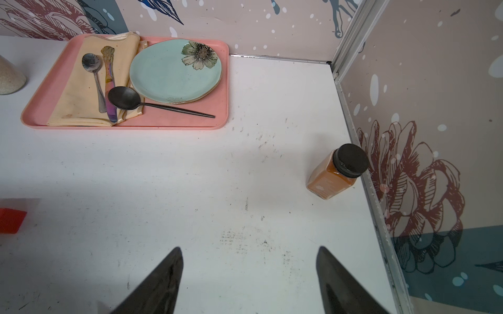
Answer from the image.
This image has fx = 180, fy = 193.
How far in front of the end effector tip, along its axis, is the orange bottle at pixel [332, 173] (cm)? 15.0
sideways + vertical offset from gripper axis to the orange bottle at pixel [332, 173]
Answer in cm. right 11.3, down 4.5
